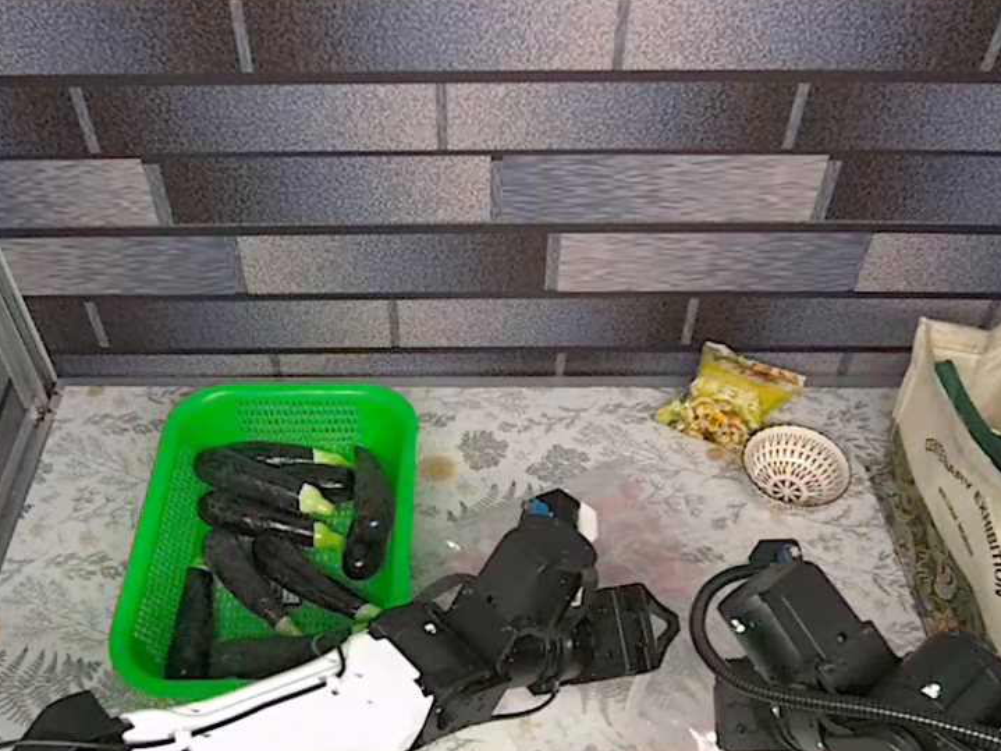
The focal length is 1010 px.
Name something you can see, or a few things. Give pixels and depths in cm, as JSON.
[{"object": "long eggplant lower stem", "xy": [245, 517], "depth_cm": 105.6}, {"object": "yellow snack packet", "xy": [730, 396], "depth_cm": 116.2}, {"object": "small patterned bowl", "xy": [792, 461], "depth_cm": 113.3}]
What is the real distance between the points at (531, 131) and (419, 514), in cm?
42.0
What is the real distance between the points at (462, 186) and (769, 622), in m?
0.65
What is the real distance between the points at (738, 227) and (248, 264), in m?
0.55
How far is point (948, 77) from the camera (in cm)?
98.2
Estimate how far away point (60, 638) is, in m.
1.01
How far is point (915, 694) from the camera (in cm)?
53.5
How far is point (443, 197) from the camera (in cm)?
108.2
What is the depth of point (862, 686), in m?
0.58
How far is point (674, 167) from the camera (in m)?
1.06
